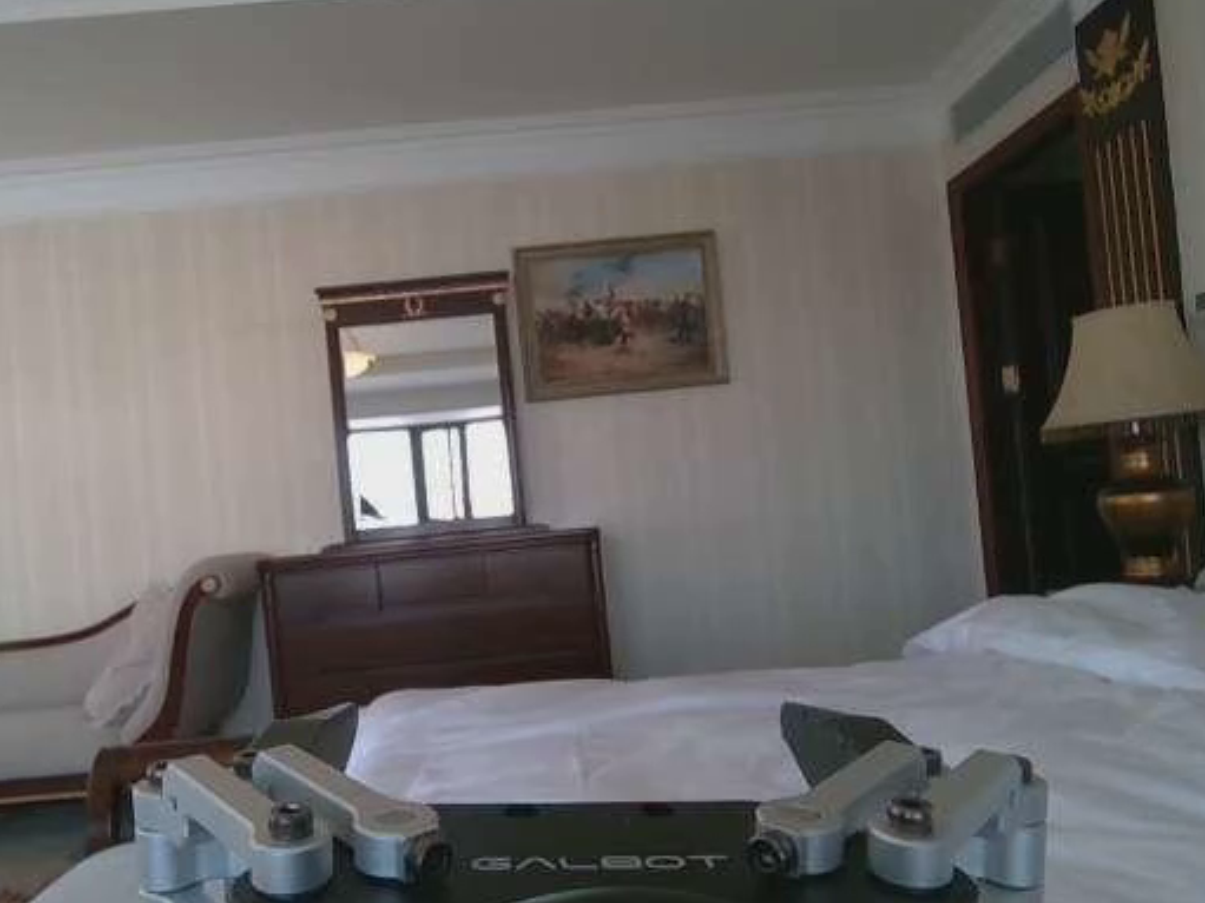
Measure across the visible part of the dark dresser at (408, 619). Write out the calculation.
Physical span ≈ 114.0 cm
Endpoints: (268, 637), (602, 595)
Span in pixels = √((602 - 268)² + (637 - 595)²) = 337 px
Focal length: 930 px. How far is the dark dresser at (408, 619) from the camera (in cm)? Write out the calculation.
Distance = focal length · physical span / span in pixels = 930 · 114.0 / 337 = 314.6 cm
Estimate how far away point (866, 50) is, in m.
3.377
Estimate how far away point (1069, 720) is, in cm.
106.0
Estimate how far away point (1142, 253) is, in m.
2.622
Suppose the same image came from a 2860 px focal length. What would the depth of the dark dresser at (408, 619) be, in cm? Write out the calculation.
Distance = focal length · physical span / span in pixels = 2860 · 114.0 / 337 = 967.5 cm
